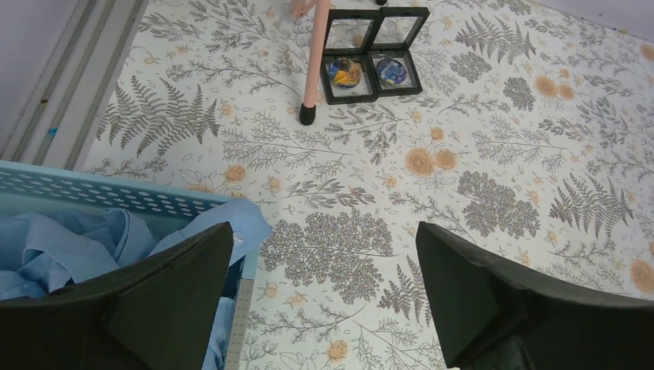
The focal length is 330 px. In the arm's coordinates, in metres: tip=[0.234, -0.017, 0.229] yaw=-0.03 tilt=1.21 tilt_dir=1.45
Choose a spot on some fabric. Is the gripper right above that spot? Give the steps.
Fabric: pixel (64, 247)
Where the gripper would land: (278, 270)
Offset right in the picture ≈ -0.151 m
Offset up in the picture ≈ 0.001 m
Picture right, in the arm's axes = (cos(yaw), sin(yaw)) = (cos(-0.03), sin(-0.03)) = (1.000, -0.030)
Picture up, in the arm's axes = (-sin(yaw), cos(yaw)) = (0.030, 1.000)
Move = offset right · picture right + offset up · picture up = -0.151 · (1.000, -0.030) + 0.001 · (0.030, 1.000) = (-0.151, 0.006) m
New position = tip + move = (0.234, -0.017) + (-0.151, 0.006) = (0.083, -0.011) m
Length of the move = √((-0.151)² + 0.006²) = 0.151 m
Lined up (within 0.02 m)? 0.151 ≥ 0.02, so no
